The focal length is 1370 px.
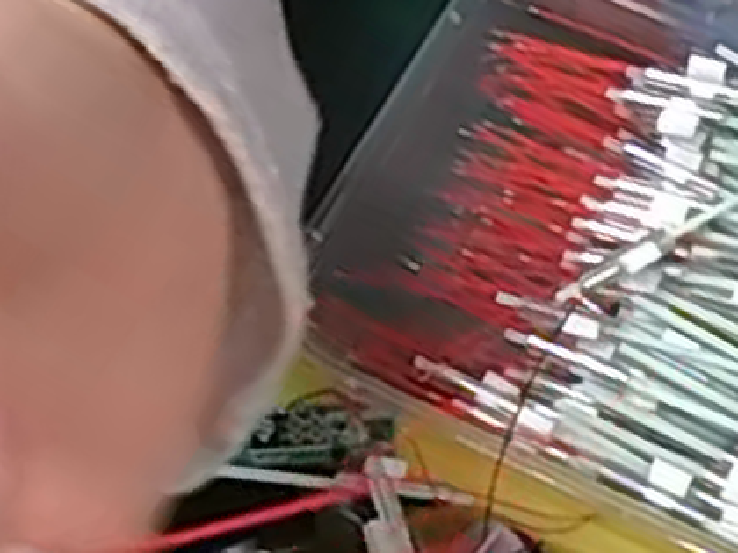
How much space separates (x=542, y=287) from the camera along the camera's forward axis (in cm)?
30.2

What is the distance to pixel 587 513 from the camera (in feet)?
0.91

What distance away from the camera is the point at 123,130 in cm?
17.3

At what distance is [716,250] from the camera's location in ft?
0.95

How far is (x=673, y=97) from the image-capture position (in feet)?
0.95

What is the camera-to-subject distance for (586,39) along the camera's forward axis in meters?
0.32

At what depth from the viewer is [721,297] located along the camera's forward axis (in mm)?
288

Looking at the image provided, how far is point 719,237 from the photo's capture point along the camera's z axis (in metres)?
0.29

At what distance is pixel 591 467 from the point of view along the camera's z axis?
0.28 metres
